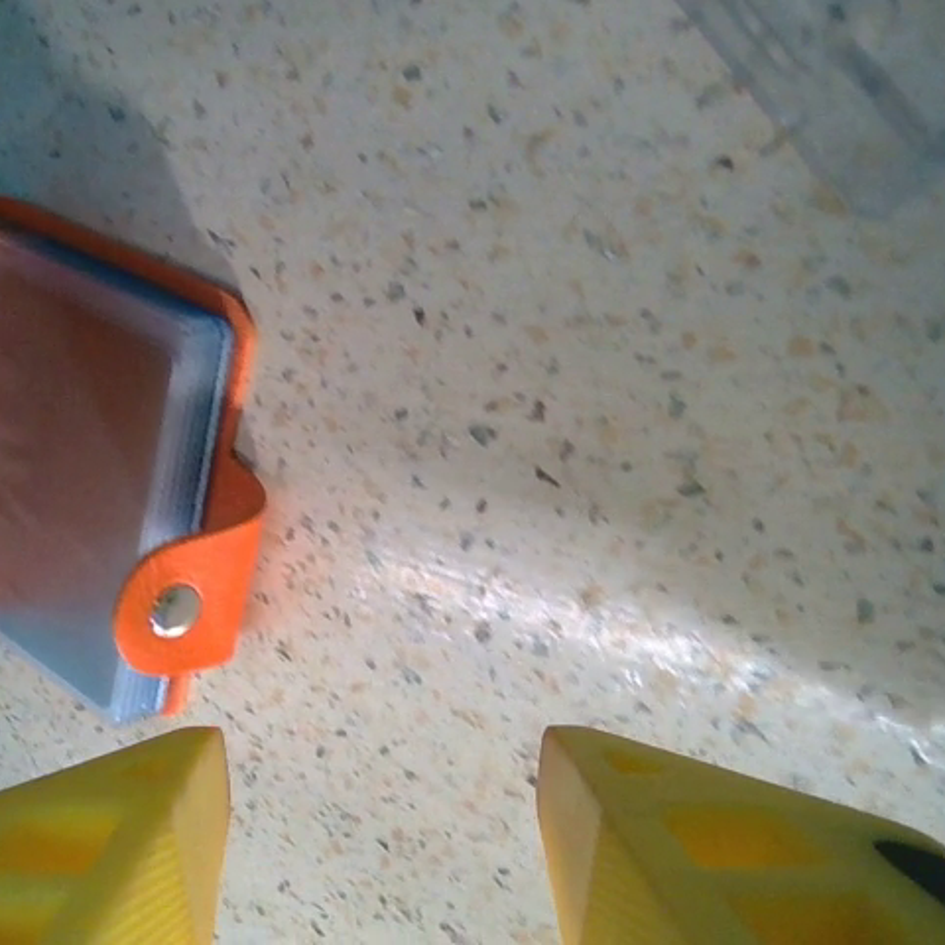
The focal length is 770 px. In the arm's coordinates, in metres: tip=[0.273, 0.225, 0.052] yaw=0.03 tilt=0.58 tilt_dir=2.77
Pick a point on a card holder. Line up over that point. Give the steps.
Card holder: pixel (73, 473)
Where the gripper would land: (513, 635)
Offset right in the image ~ -0.087 m
Offset up in the image ~ 0.021 m
Image right, in the arm's axes = (cos(yaw), sin(yaw)) = (cos(0.03), sin(0.03)) = (1.000, 0.030)
Image up, in the arm's axes = (-sin(yaw), cos(yaw)) = (-0.030, 1.000)
Move = offset right * image right + offset up * image up = -0.087 * (1.000, 0.030) + 0.021 * (-0.030, 1.000) = (-0.088, 0.018) m
Target = tip + move = (0.273, 0.225) + (-0.088, 0.018) = (0.185, 0.243) m
Distance to move = sqrt((-0.088)**2 + 0.018**2) = 0.090 m
Lined up to begin with (within 0.02 m)? 0.090 >= 0.02, so no
